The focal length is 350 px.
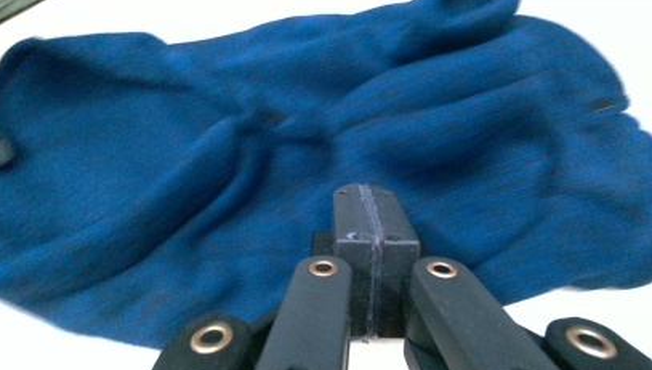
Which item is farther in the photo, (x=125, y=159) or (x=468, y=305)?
(x=125, y=159)

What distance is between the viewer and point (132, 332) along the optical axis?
145 millimetres

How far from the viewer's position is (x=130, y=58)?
0.216 m

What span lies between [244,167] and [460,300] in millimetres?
135

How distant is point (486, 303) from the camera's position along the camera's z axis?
61 millimetres

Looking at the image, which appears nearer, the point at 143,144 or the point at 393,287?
the point at 393,287

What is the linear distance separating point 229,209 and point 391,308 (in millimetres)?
113

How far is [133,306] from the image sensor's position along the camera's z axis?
152mm

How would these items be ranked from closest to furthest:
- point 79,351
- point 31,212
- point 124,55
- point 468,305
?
point 468,305, point 79,351, point 31,212, point 124,55

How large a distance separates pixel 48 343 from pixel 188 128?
0.124 metres

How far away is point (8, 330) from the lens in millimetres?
163

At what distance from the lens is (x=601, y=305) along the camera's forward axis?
132 mm

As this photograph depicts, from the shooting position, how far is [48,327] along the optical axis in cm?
16.2

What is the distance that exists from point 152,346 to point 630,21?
12.54 inches

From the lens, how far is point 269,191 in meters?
0.177

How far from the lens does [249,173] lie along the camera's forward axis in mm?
176

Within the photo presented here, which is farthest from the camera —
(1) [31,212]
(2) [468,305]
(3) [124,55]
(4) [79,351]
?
(3) [124,55]

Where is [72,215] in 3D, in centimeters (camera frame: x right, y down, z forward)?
(-13.6, 1.6, 18.6)

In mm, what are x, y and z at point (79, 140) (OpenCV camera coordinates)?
(-151, -27, 212)

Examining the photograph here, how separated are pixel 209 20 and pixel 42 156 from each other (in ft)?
0.467

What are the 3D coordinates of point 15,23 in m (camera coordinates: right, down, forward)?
(-0.250, -0.130, 0.280)

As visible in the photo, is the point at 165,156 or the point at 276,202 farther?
the point at 165,156

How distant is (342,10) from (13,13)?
27.1 centimetres
